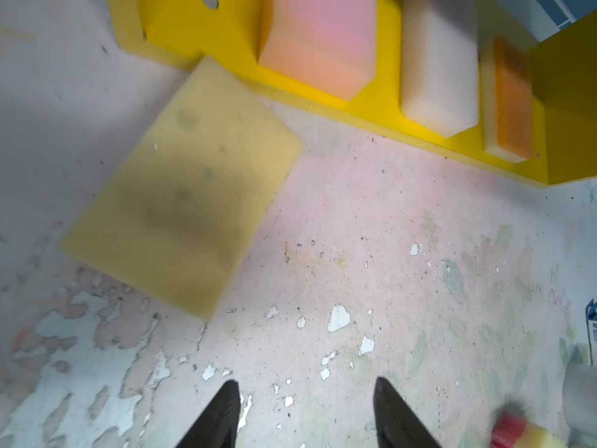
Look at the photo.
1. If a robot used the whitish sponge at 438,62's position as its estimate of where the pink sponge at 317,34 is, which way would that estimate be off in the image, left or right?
right
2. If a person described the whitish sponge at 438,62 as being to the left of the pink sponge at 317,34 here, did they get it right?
no
